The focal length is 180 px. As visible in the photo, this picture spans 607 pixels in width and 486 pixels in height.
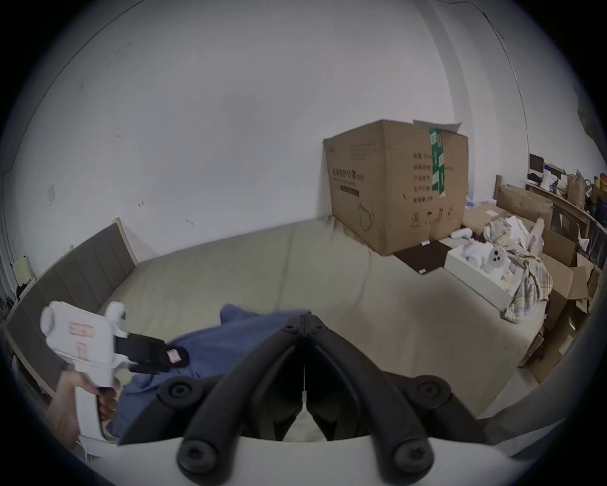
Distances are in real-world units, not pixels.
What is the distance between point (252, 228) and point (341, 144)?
0.718 metres

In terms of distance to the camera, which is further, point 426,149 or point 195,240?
point 195,240

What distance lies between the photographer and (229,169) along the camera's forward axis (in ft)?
3.061

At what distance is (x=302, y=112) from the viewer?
2.903 feet

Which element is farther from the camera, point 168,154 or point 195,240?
point 195,240

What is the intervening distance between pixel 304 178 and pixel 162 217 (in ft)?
3.140

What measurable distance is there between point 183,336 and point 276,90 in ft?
4.051

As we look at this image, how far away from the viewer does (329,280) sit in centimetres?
56.5

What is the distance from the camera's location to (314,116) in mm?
909

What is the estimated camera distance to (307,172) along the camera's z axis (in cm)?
104.5

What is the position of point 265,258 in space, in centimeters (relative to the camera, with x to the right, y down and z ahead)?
(-16.3, 6.4, 76.1)

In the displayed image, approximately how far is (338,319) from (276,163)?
900mm

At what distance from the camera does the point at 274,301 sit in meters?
0.509

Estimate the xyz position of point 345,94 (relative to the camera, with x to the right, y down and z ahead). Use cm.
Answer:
(26.8, -95.1, 87.2)

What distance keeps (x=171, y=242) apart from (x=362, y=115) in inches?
60.22

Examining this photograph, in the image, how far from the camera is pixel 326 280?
0.568 meters

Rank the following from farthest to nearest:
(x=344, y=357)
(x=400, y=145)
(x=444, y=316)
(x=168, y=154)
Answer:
(x=168, y=154) → (x=400, y=145) → (x=444, y=316) → (x=344, y=357)

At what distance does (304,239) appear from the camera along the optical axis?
2.888ft

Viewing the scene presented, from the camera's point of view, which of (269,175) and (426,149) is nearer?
(426,149)

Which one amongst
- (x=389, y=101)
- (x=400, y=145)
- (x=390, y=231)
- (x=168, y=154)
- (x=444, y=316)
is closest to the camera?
(x=444, y=316)

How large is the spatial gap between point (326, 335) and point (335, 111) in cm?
121.5

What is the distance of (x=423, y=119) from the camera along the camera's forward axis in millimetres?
1021

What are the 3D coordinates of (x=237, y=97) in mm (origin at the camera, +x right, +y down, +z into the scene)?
(-379, -836, 765)
